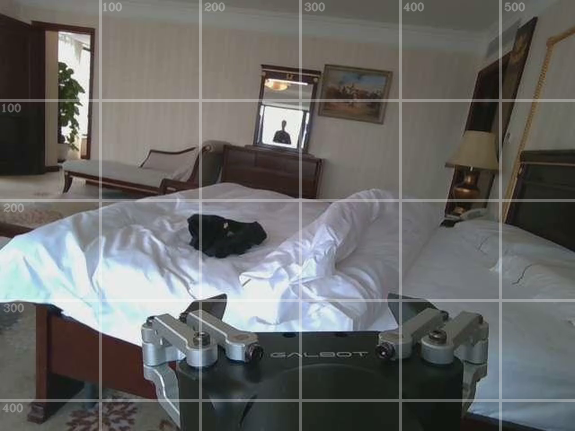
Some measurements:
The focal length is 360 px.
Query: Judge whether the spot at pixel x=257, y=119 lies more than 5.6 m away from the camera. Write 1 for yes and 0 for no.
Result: 0
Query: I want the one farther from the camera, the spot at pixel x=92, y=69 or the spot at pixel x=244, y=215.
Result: The spot at pixel x=92, y=69.
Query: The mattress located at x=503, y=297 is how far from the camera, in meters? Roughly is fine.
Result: 1.2 m.
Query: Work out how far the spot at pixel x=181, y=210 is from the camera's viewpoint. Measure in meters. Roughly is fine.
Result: 1.7 m.
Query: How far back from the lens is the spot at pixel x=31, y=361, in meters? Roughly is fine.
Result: 1.4 m.
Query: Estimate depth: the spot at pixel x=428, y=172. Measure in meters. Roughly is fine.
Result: 4.2 m.
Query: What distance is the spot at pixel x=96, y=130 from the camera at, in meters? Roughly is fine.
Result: 4.7 m.
